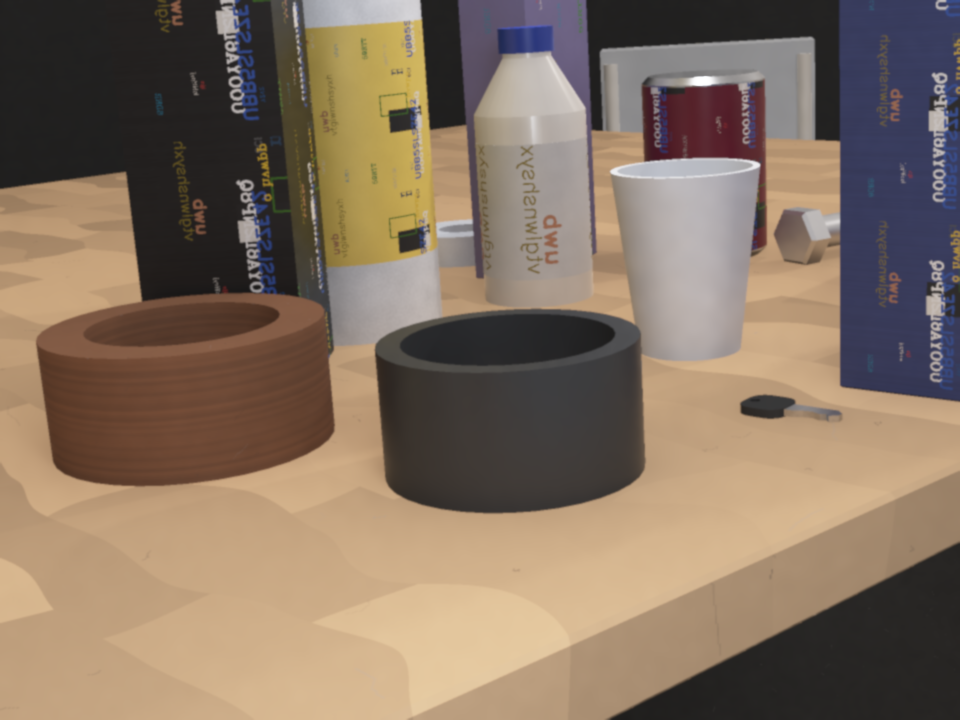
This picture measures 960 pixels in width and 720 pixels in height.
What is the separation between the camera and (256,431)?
0.53 meters

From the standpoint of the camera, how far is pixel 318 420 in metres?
0.56

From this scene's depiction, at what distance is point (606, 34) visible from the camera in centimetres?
417.1

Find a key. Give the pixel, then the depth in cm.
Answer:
(784, 409), 55.8 cm

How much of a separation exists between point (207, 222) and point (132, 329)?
0.192 ft

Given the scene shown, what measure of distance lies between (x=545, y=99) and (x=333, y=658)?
1.448 ft

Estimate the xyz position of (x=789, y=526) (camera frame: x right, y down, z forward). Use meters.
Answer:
(0.096, 0.052, 0.448)

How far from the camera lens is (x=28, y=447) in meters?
0.58

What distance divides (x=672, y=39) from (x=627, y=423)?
13.100ft

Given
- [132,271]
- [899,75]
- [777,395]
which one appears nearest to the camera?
[899,75]

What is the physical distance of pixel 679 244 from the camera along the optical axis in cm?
63.0

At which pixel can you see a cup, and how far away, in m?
[687,252], 0.631 m

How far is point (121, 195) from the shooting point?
1379 mm

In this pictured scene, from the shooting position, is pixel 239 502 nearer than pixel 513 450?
No

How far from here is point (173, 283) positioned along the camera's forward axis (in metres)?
0.63

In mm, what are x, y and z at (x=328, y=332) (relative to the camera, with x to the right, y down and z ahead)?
(-73, -13, 696)

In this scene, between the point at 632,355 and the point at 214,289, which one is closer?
the point at 632,355

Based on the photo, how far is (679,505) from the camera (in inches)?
18.59

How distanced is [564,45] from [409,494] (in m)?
0.44
